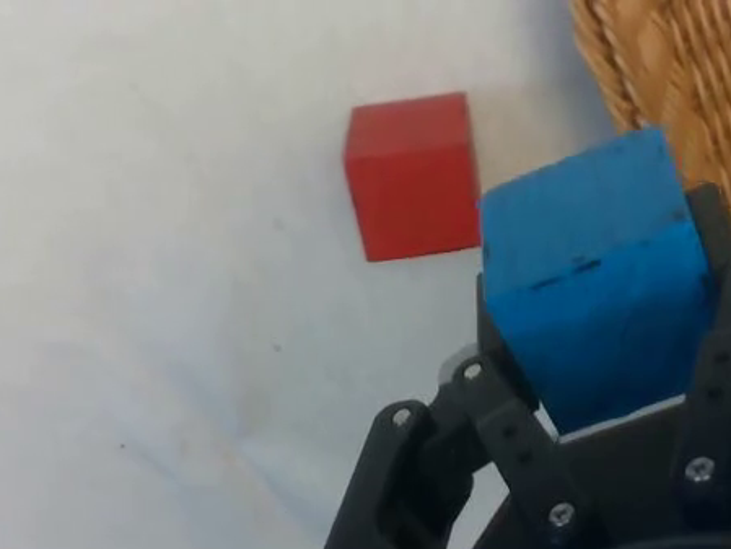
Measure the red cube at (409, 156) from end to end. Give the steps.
Physical span ≈ 6.4 cm
Endpoints: (402, 102), (423, 254)
Span in the image = √((423 - 402)² + (254 - 102)²) = 153 px
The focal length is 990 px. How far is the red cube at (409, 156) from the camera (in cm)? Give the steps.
Depth = focal length × physical span / span in the image = 990 × 6.4 / 153 = 41.4 cm
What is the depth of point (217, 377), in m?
0.513
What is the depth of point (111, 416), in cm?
52.8
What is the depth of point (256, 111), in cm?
42.4
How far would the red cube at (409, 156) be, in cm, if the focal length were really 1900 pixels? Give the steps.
Depth = focal length × physical span / span in the image = 1900 × 6.4 / 153 = 79.5 cm
